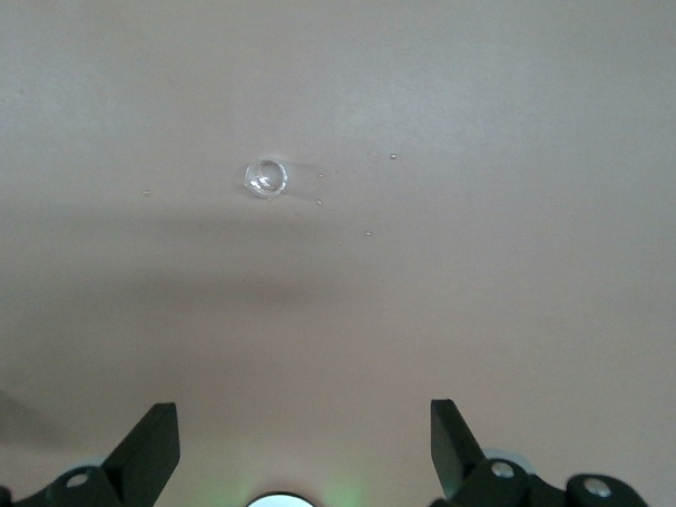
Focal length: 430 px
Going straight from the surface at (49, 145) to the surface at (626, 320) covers 34.2 inches.
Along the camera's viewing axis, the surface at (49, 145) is 22.9 inches out.
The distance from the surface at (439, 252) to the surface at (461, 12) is 12.4 inches.
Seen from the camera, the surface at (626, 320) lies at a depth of 25.4 inches.
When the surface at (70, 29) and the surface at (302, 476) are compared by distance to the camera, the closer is the surface at (70, 29).
